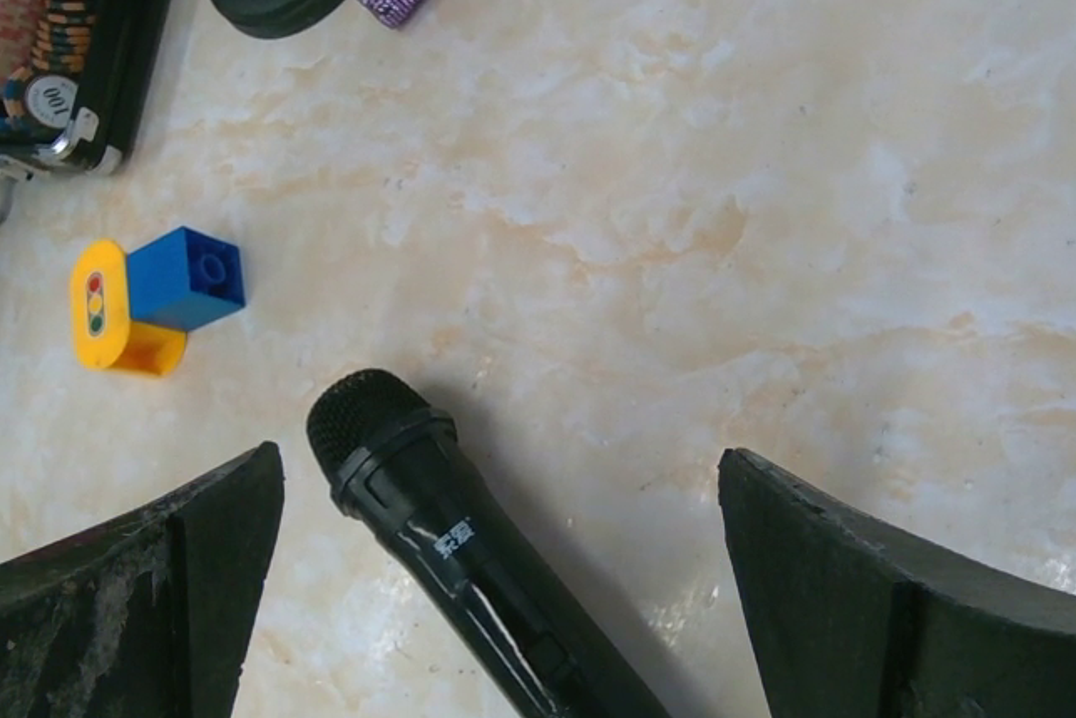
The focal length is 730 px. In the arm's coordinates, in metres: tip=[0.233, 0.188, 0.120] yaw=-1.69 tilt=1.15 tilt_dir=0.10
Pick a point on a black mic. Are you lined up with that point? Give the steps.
Black mic: pixel (479, 576)
Where the gripper would land, going straight down: (640, 490)
Gap right in the image ≈ -0.041 m
Gap up in the image ≈ -0.027 m
Image right, in the arm's axes = (cos(yaw), sin(yaw)) = (cos(-1.69), sin(-1.69)) = (-0.119, -0.993)
Image up, in the arm's axes = (-sin(yaw), cos(yaw)) = (0.993, -0.119)
Move = gap right × image right + gap up × image up = -0.041 × (-0.119, -0.993) + (-0.027) × (0.993, -0.119) = (-0.022, 0.044) m
New position = tip + move = (0.233, 0.188) + (-0.022, 0.044) = (0.211, 0.232) m
Distance to move = √((-0.022)² + 0.044²) = 0.049 m
Lined up (within 0.02 m)? 0.049 ≥ 0.02, so no
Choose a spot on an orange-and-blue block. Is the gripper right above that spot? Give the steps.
Orange-and-blue block: pixel (153, 300)
Where the gripper would land, going straight down: (640, 490)
Gap right in the image ≈ -0.205 m
Gap up in the image ≈ 0.084 m
Image right, in the arm's axes = (cos(yaw), sin(yaw)) = (cos(-1.69), sin(-1.69)) = (-0.119, -0.993)
Image up, in the arm's axes = (-sin(yaw), cos(yaw)) = (0.993, -0.119)
Move = gap right × image right + gap up × image up = -0.205 × (-0.119, -0.993) + 0.084 × (0.993, -0.119) = (0.108, 0.194) m
New position = tip + move = (0.233, 0.188) + (0.108, 0.194) = (0.341, 0.382) m
Distance to move = √(0.108² + 0.194²) = 0.222 m
Lined up (within 0.02 m)? 0.222 ≥ 0.02, so no
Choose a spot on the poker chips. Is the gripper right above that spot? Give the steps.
Poker chips: pixel (10, 24)
Where the gripper would land, going straight down: (640, 490)
Gap right in the image ≈ -0.315 m
Gap up in the image ≈ 0.245 m
Image right, in the arm's axes = (cos(yaw), sin(yaw)) = (cos(-1.69), sin(-1.69)) = (-0.119, -0.993)
Image up, in the arm's axes = (-sin(yaw), cos(yaw)) = (0.993, -0.119)
Move = gap right × image right + gap up × image up = -0.315 × (-0.119, -0.993) + 0.245 × (0.993, -0.119) = (0.281, 0.284) m
New position = tip + move = (0.233, 0.188) + (0.281, 0.284) = (0.514, 0.472) m
Distance to move = √(0.281² + 0.284²) = 0.400 m
Lined up (within 0.02 m)? 0.400 ≥ 0.02, so no
